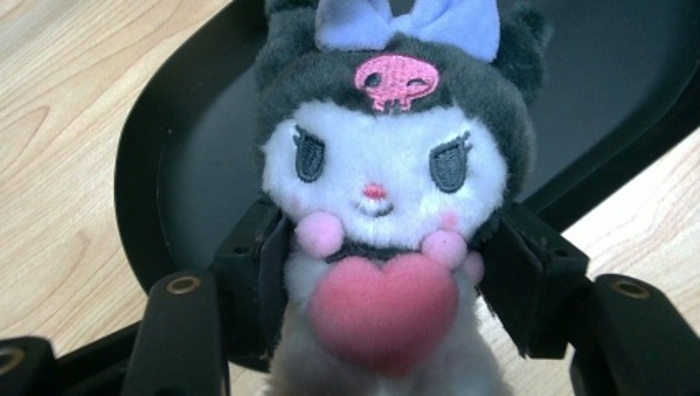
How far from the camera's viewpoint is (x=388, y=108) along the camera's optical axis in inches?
2.62

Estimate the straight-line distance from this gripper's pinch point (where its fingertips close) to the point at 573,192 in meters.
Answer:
0.10

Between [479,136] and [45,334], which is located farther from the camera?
[45,334]

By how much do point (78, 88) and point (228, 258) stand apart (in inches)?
6.71

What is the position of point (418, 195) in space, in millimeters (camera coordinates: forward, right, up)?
(66, 13, 1)

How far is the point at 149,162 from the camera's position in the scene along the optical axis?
166 millimetres

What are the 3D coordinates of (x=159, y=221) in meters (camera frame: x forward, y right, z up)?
(0.172, -0.092, -0.011)

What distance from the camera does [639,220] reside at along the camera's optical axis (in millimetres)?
169

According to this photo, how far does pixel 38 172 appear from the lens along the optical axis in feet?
0.58

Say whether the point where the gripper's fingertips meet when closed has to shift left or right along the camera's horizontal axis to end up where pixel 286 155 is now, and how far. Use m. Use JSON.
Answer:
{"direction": "left", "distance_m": 0.022}

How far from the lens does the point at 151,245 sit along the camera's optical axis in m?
0.16

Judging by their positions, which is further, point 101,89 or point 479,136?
point 101,89

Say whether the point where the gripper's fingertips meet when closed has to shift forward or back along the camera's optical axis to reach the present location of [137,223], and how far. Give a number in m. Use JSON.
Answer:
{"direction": "forward", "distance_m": 0.042}

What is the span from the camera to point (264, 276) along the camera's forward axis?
0.237 ft

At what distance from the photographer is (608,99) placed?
0.17 m

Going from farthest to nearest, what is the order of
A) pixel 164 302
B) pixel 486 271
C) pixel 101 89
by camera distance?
pixel 101 89 > pixel 486 271 > pixel 164 302

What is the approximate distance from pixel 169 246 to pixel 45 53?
115 mm

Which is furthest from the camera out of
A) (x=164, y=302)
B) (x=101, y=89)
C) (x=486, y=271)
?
(x=101, y=89)

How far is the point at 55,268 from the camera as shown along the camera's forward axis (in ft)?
0.58

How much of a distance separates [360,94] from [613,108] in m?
0.16

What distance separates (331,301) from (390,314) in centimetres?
1.1

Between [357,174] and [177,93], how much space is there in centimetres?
13.3

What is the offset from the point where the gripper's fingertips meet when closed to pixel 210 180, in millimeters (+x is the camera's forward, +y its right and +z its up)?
(64, -79, 16)

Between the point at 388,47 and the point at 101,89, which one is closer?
the point at 388,47

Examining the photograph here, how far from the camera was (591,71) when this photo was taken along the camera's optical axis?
0.17 meters

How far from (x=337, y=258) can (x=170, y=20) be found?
0.554 ft

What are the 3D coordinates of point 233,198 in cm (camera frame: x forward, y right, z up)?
(17.7, -5.8, 0.0)
